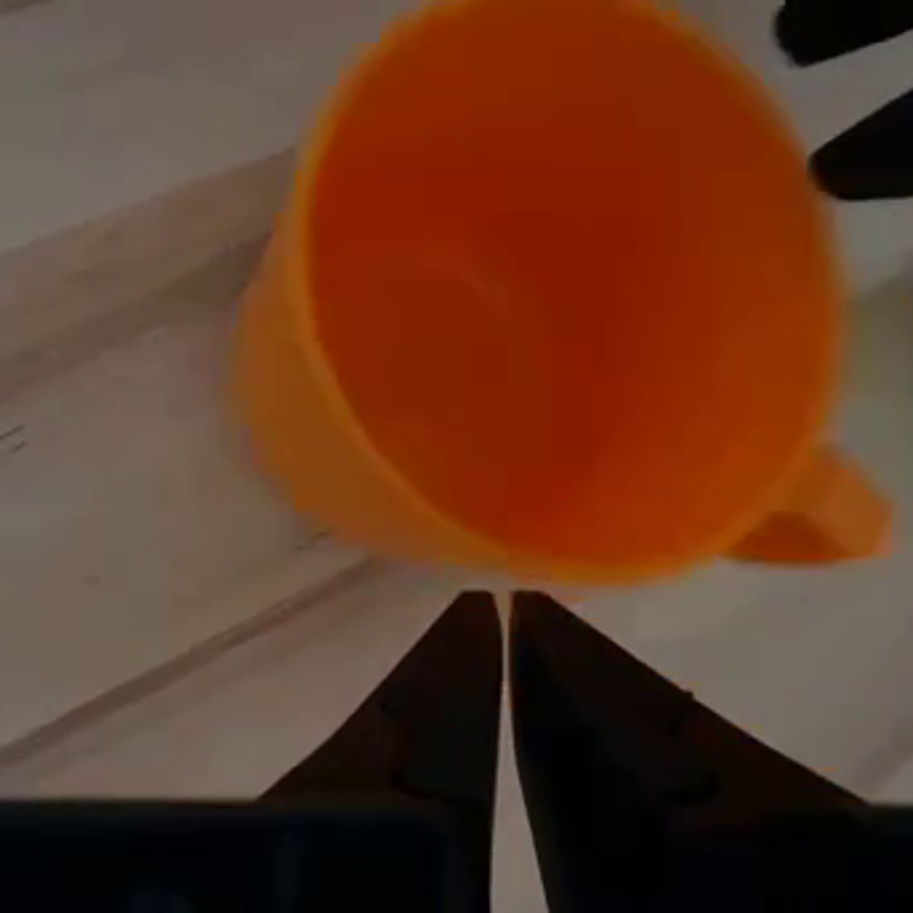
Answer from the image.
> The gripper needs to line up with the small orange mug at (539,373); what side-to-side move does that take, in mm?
right 15 mm
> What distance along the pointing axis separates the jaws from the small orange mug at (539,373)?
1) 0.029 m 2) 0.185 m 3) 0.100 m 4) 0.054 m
3
